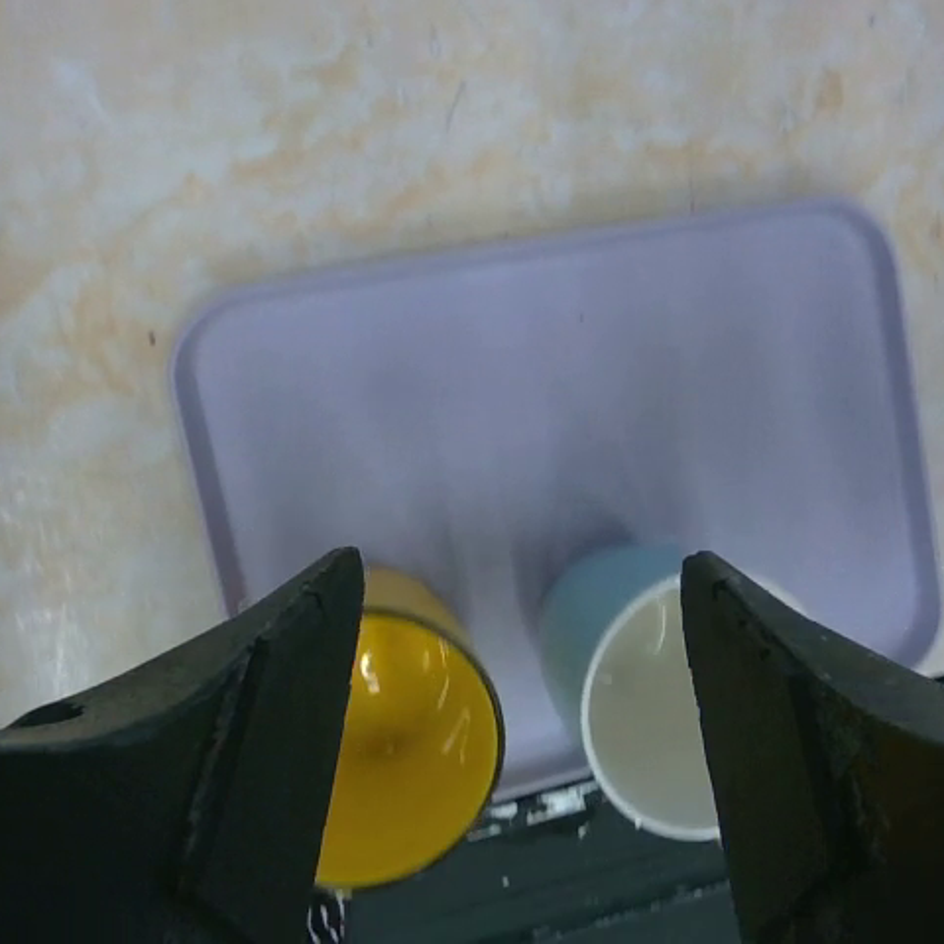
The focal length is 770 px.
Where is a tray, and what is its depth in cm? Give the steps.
Pixel: (484, 413)
Opposite edges: (216, 564), (920, 459)
Size in pixels = sqrt((920 - 216)^2 + (564 - 459)^2) = 712 px
Physical size: about 31.1 cm
Distance from the camera = focal length * physical size / size in pixels = 770 * 31.1 / 712 = 33.6 cm
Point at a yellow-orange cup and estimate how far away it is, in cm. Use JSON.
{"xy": [423, 728], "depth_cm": 30.3}
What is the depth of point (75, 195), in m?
0.28
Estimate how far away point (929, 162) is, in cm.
34.9
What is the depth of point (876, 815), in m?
0.07
